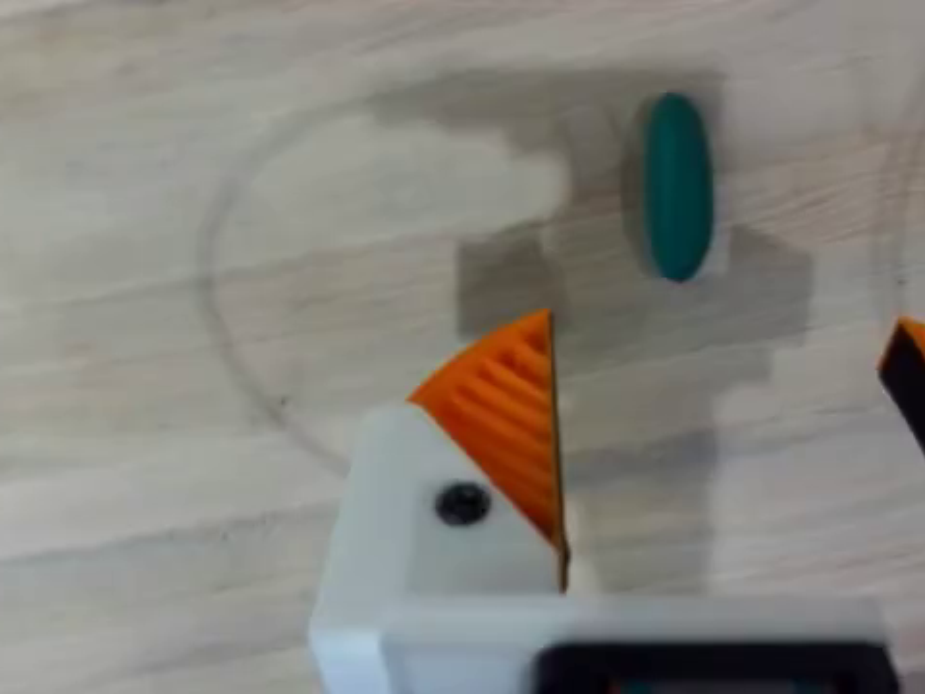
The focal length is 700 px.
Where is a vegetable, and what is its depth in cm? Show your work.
Position in the image: (675, 159)
Edges: (679, 95), (679, 280)
Apparent size = 280 - 95 = 185 px
Real size ≈ 8.9 cm
Distance from the camera = focal length × real size / apparent size = 700 × 8.9 / 185 = 33.7 cm
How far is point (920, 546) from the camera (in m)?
0.405
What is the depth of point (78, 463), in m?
0.384
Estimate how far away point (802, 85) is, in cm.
36.9
